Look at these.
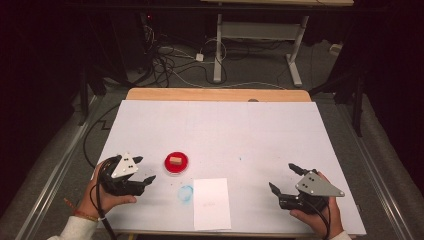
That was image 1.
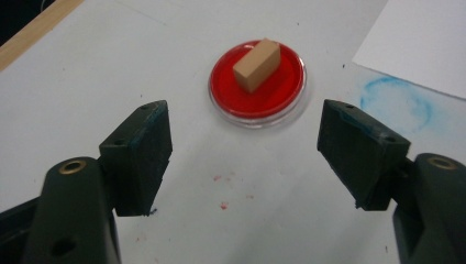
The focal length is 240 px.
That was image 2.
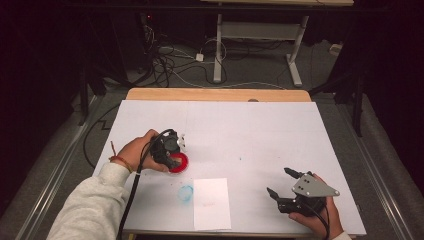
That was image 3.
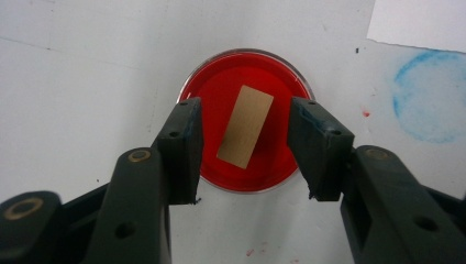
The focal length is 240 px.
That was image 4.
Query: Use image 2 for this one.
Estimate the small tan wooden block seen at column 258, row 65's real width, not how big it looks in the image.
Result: About 2.3 centimeters, judging by the image.
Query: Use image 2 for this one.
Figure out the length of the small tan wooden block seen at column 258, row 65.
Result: That's around 4.0 centimeters.
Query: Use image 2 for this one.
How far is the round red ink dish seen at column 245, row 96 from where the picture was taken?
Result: About 18.9 centimeters.
